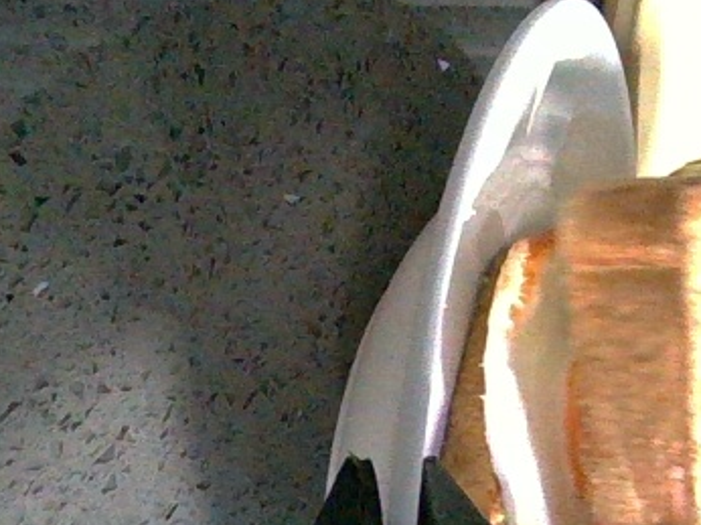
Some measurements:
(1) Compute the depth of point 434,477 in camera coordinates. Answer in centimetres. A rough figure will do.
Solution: ~9 cm
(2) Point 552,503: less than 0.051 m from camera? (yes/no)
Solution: no
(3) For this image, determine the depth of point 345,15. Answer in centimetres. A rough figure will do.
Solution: ~14 cm
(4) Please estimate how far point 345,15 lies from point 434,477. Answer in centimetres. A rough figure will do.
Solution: ~8 cm
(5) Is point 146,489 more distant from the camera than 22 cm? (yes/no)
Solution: no
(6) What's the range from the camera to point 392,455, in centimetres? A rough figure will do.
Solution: ~9 cm
